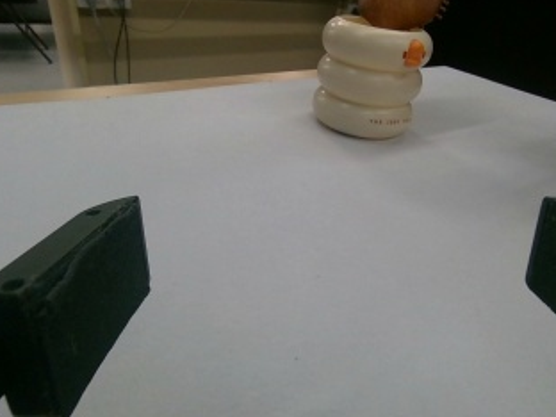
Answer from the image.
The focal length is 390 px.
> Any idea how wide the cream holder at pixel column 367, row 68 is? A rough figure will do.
10 centimeters
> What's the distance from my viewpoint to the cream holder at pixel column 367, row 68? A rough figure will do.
34 centimeters
